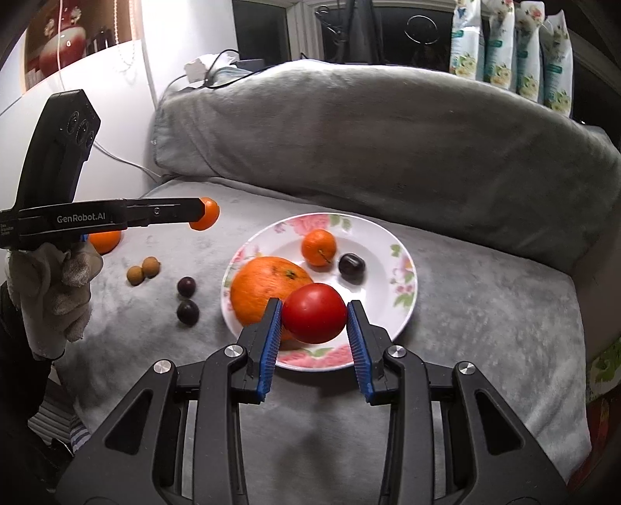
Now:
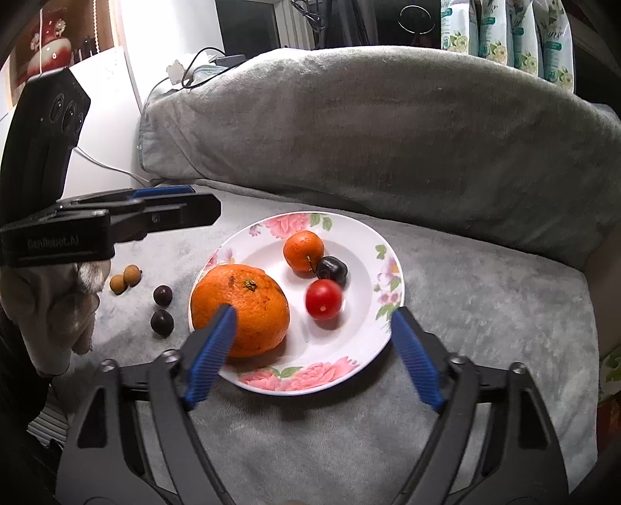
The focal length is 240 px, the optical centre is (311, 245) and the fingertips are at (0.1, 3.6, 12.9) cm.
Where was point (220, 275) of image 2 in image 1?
[262, 265]
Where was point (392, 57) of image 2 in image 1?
[412, 80]
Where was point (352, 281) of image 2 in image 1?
[370, 275]
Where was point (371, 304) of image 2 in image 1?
[388, 294]
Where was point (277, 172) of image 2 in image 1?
[296, 176]
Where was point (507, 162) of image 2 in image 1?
[504, 178]
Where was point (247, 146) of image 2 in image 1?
[270, 149]
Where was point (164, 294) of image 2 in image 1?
[189, 285]
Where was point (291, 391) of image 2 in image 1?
[326, 367]
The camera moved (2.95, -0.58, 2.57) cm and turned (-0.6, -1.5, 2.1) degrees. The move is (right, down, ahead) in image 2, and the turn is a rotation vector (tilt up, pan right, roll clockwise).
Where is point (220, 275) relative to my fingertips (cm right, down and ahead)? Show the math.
Match in image 1: (262, 265)
Lens distortion: too large to triangulate
Depth by eye ≈ 14.9 cm
Right of the camera ≈ -6.0 cm
Down from the camera ≈ 2.0 cm
From the fingertips = (right, down, depth) - fingertips = (-6.0, 2.0, 14.9) - (0.1, 3.6, 12.9) = (-6.1, -1.6, 2.0) cm
Is that point where the fingertips would close? no
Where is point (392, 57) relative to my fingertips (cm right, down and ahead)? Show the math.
Match in image 1: (412, 80)
Lens distortion: too large to triangulate
Depth by eye ≈ 15.9 cm
Right of the camera ≈ 7.3 cm
Down from the camera ≈ -17.1 cm
From the fingertips = (right, down, depth) - fingertips = (7.3, -17.1, 15.9) - (0.1, 3.6, 12.9) = (7.2, -20.7, 3.0) cm
Is that point where the fingertips would close? no
